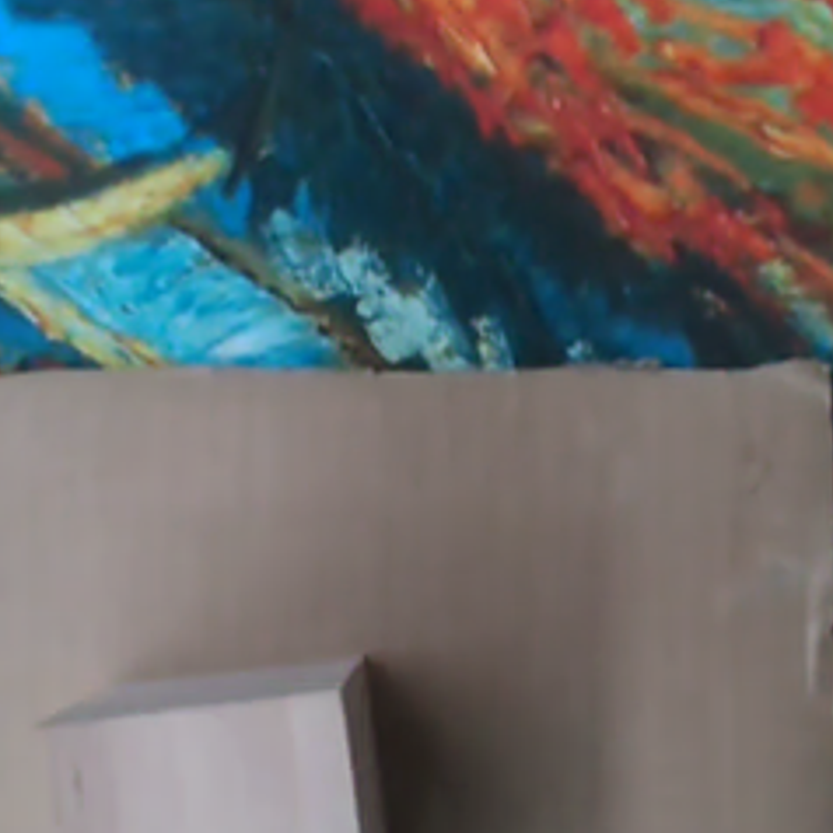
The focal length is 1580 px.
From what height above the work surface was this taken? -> The camera is at 35.6 cm.
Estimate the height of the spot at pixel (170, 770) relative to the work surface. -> Its height is 6.4 cm.
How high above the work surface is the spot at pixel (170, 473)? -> It's 0.0 cm up.
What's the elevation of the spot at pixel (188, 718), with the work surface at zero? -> Its height is 6.4 cm.
